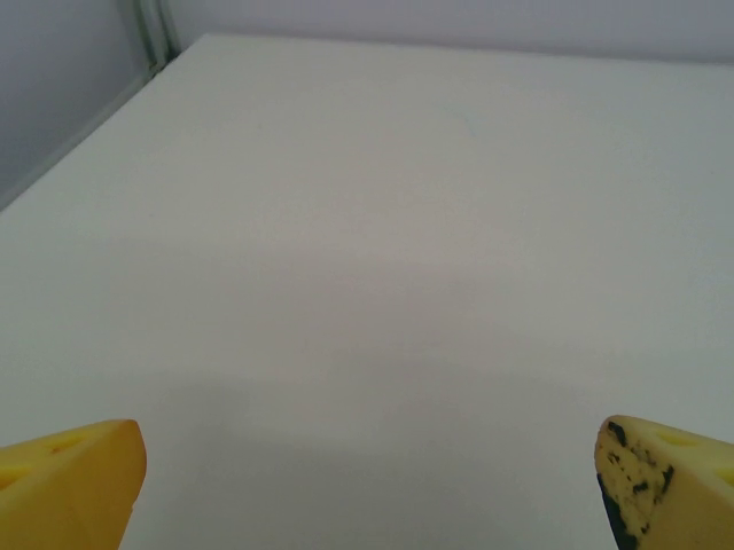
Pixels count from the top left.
Depth to the spot at pixel column 529, row 128, please. Tell me briefly.
30.5 centimetres or so.
Tell me the distance from the viewpoint to the spot at pixel column 232, row 495. Tell me briefly.
Its depth is about 14.7 centimetres.
What's the camera's distance to the spot at pixel column 497, row 413? Tell me briefly.
Maybe 16.6 centimetres.
Does the gap between the lens and the spot at pixel column 686, row 197 exceed 60 centimetres? Reply YES or NO.
NO
Which is farther out, the spot at pixel column 262, row 150 or the spot at pixel column 575, row 49? Tell me briefly.
I think the spot at pixel column 575, row 49.
dist the spot at pixel column 497, row 413 to the spot at pixel column 686, row 197? Tell me briefly.
Just about 18.6 centimetres.
How far would I have to move to get from the spot at pixel column 529, row 128 to the spot at pixel column 575, row 49 in a straight line? Tell me briefly.
I get 16.6 centimetres.
Less than 31 centimetres from the camera: is that where the spot at pixel column 468, row 525 is? Reply YES or NO.
YES
